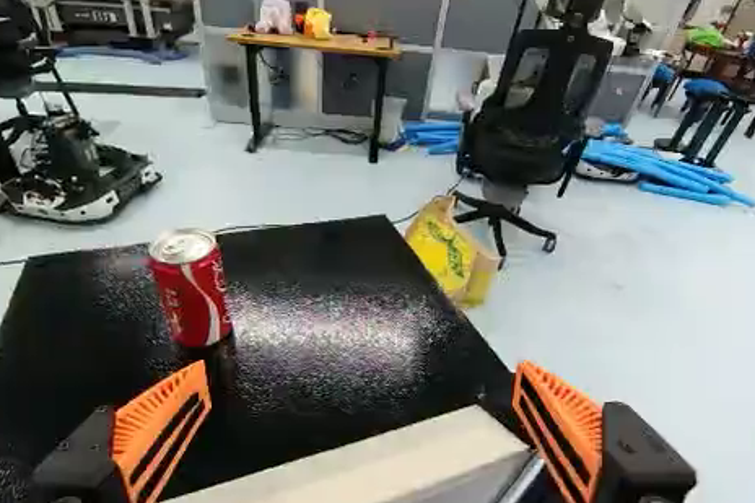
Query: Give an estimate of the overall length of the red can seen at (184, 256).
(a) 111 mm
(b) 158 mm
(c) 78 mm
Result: a
